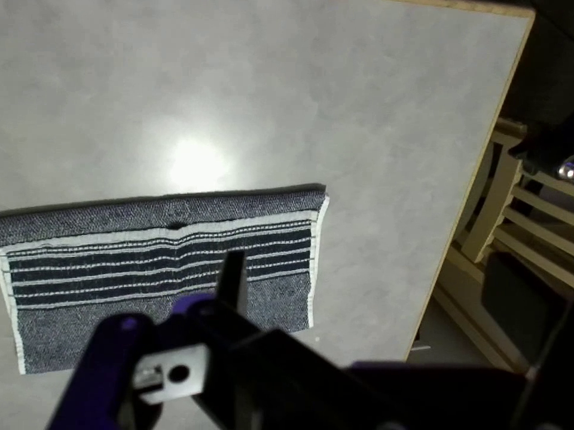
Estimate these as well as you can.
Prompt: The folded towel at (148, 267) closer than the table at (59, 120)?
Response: nope

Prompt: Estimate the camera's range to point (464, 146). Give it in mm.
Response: around 647 mm

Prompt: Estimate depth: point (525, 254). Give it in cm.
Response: around 102 cm

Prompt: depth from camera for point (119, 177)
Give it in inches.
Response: around 20 in

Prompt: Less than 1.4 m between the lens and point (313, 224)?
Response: yep

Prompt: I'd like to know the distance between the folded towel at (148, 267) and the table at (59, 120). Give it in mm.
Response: around 210 mm

